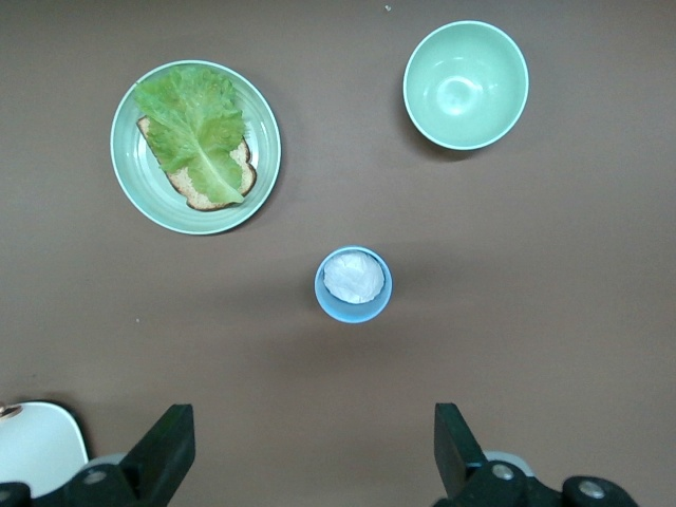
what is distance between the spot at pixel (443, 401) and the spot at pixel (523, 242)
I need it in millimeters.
Approximately 232 millimeters.
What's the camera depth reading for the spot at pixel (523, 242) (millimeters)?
The depth is 513 millimeters.
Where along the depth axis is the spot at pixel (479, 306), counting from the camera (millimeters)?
Its depth is about 524 millimeters.
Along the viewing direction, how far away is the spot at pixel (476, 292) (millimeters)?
The camera is 522 millimeters from the spot at pixel (476, 292).
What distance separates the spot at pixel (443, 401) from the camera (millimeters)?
540 millimeters, roughly.
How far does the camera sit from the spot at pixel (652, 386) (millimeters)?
Maybe 536 millimeters.
